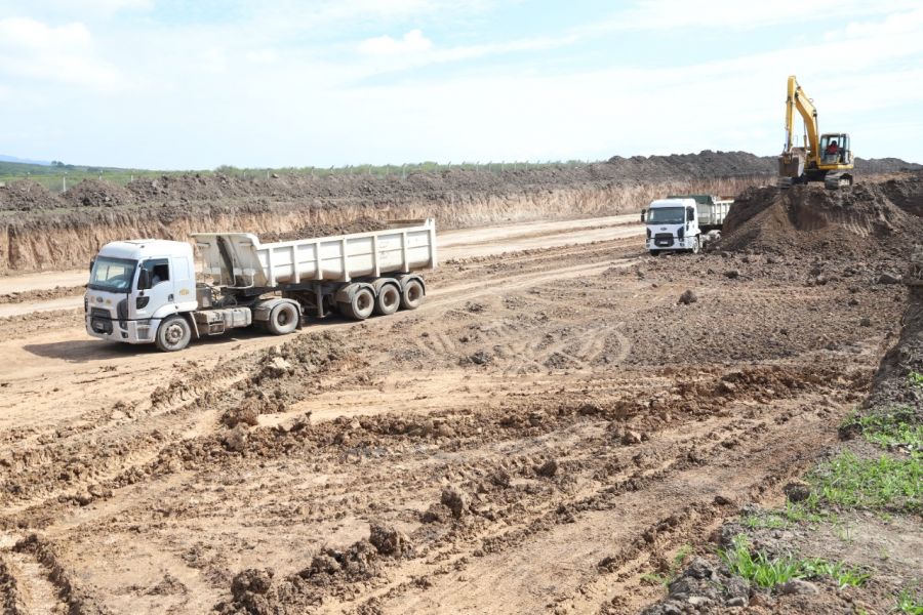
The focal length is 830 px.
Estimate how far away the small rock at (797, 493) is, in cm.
807.8
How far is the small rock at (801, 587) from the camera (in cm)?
578.1
